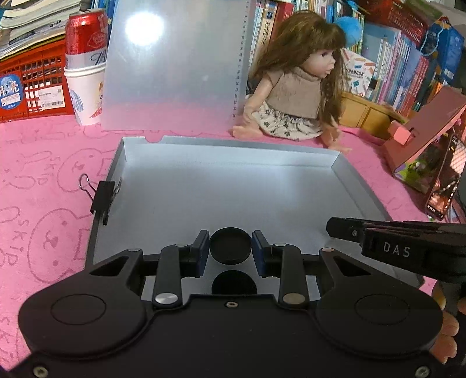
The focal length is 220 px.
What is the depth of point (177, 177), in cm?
23.0
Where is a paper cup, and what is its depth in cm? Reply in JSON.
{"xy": [86, 97], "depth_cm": 25.0}
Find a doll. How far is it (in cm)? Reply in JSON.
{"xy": [294, 84], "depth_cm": 32.0}
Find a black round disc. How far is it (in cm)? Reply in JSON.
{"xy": [230, 246], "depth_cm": 16.5}
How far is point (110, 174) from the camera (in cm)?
17.9
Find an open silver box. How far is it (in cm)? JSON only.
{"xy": [227, 186], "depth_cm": 23.6}
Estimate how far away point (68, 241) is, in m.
0.15
